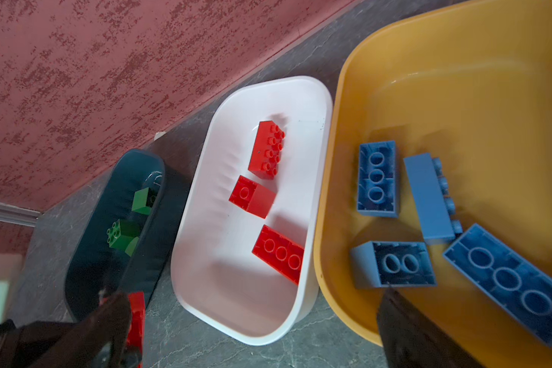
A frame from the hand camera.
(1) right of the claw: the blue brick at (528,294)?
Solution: Yep
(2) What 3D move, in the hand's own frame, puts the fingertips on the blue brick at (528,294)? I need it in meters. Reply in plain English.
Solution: Measured from the fingertips in gripper coordinates, the blue brick at (528,294) lies 0.177 meters to the right, 0.055 meters down and 0.044 meters forward.
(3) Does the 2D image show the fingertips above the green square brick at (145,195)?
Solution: Nope.
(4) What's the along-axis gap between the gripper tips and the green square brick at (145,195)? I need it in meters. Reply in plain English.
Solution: To be level with the green square brick at (145,195), the gripper must still advance 0.293 meters.
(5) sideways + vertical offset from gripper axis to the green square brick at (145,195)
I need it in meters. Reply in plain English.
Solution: In the gripper's frame, pointing the fingers straight at the green square brick at (145,195) calls for a shift of 0.169 meters to the left and 0.149 meters down.
